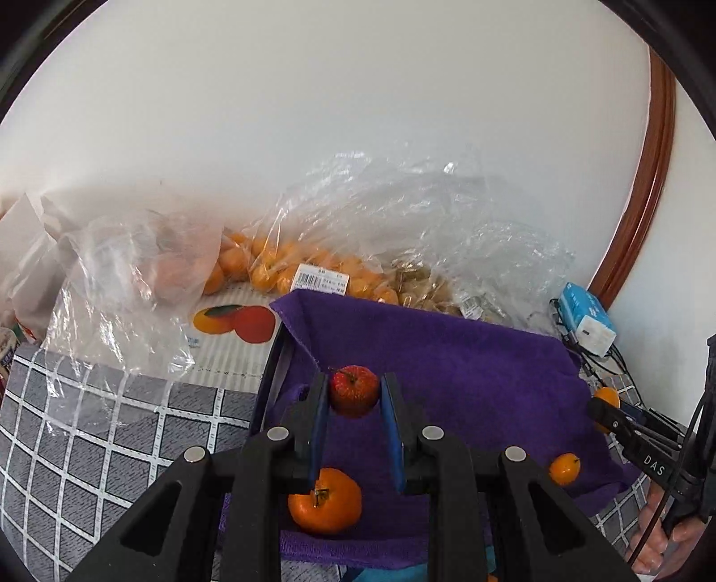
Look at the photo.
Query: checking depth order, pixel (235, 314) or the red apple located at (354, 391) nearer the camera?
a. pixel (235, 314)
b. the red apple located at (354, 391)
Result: b
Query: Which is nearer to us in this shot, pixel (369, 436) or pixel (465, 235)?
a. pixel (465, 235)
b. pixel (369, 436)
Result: b
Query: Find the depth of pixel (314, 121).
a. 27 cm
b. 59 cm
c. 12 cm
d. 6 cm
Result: a
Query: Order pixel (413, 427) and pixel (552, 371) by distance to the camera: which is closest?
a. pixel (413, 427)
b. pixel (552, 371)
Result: a
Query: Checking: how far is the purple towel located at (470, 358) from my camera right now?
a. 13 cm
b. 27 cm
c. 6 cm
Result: b
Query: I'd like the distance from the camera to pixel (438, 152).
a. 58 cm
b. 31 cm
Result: b
